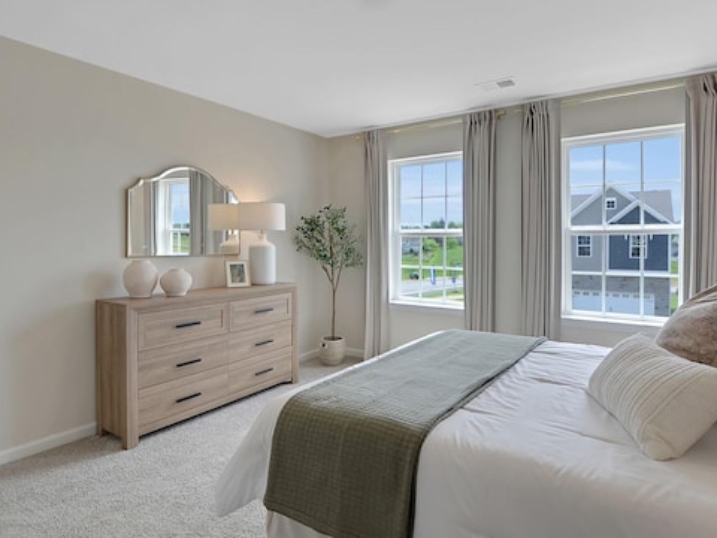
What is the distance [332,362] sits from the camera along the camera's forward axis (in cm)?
457

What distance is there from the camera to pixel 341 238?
4603 mm

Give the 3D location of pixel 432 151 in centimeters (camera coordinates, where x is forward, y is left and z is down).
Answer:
(431, -74, -116)

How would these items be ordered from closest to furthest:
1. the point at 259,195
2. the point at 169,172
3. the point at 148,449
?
the point at 148,449, the point at 169,172, the point at 259,195

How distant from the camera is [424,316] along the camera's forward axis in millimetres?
4441

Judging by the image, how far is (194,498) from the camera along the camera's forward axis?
2.23 m

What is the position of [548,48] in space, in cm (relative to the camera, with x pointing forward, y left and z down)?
(267, -119, -137)

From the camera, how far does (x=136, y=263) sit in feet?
10.1

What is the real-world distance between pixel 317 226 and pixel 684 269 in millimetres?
3218

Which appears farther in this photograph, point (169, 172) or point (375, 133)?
point (375, 133)

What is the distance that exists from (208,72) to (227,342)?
195 cm

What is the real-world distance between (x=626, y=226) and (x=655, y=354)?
7.91 ft

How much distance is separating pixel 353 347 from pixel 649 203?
10.4 feet

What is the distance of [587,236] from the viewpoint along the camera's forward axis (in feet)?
11.8

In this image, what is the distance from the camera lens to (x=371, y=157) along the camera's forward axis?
4.59 meters

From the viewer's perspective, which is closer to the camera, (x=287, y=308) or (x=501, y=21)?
(x=501, y=21)

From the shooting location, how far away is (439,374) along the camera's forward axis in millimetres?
1947

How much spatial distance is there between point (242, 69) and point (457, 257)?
98.9 inches

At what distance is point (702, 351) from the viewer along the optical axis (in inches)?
56.6

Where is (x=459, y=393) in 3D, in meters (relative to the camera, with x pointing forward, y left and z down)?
(1.69, -0.39, 0.48)

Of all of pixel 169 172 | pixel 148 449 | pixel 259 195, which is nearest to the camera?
pixel 148 449

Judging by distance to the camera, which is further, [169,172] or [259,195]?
[259,195]

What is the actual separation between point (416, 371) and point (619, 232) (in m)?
2.51
